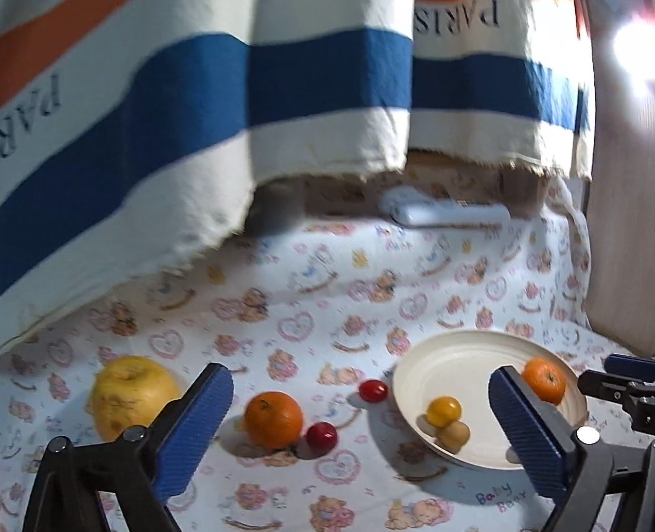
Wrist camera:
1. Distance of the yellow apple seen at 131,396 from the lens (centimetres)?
Estimated at 18.7 cm.
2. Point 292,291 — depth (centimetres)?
29.2 cm from the camera.
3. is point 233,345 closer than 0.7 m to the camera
yes
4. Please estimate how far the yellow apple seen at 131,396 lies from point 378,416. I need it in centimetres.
I'd say 21.0 cm.
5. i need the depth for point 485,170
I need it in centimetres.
About 45.0 cm from the camera.
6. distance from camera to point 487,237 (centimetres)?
Somewhere near 34.2 cm.
